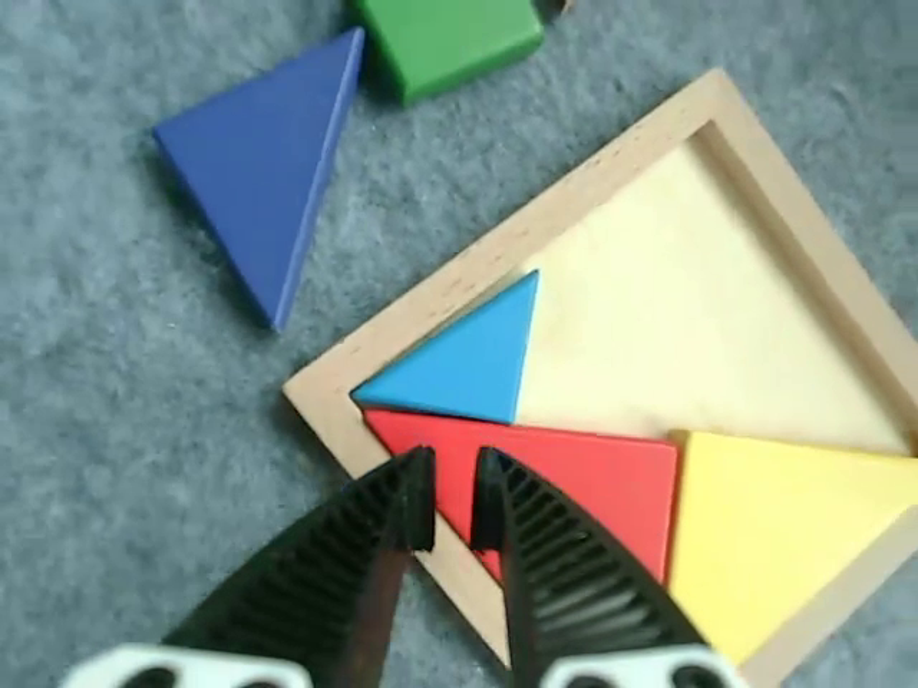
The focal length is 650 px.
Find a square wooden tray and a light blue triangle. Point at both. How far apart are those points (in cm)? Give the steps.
Square wooden tray: pixel (474, 264), depth: about 13.7 cm
Light blue triangle: pixel (466, 366), depth: about 13.5 cm
Offset in the image plane: about 2.2 cm
Depth offset = 13.7 - 13.5 = 0.2 cm
Total distance = sqrt(offset in the image plane^2 + depth offset^2) = sqrt(2.2^2 + 0.2^2) = 2.2 cm
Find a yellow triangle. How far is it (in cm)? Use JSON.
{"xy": [789, 518], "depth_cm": 14.7}
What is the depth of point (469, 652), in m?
0.143
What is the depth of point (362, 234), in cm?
14.3
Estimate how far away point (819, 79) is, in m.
0.163
